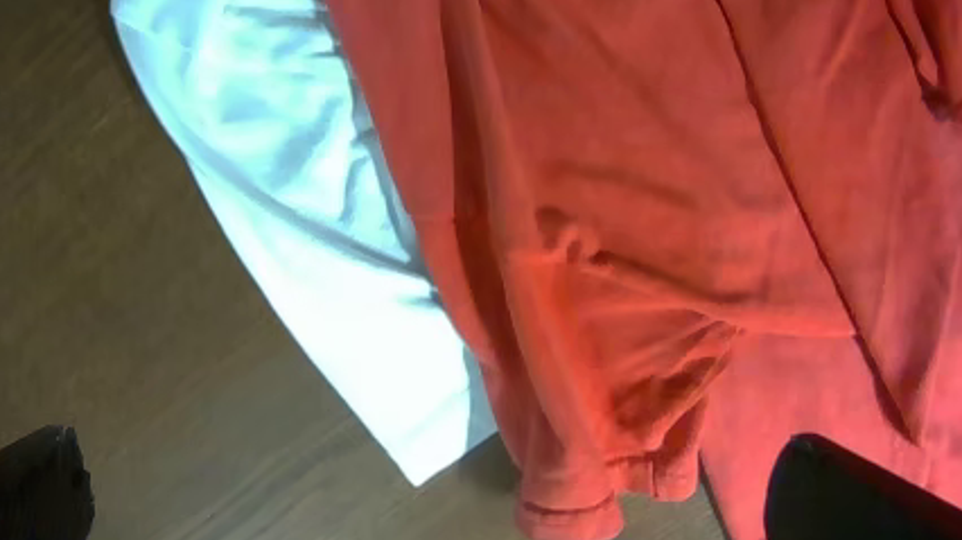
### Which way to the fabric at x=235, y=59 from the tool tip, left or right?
left

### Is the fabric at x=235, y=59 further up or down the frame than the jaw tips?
up

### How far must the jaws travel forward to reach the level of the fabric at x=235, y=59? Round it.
19 centimeters

